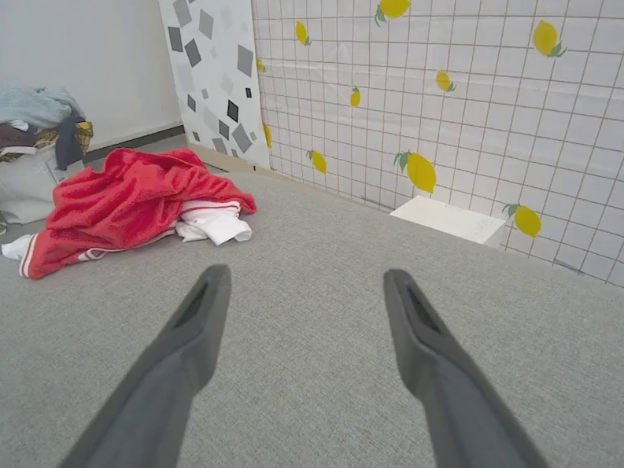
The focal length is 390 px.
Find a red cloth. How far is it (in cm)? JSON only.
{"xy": [116, 213], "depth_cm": 37.7}
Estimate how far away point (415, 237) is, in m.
0.417
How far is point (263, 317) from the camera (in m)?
0.314
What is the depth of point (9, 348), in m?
0.319
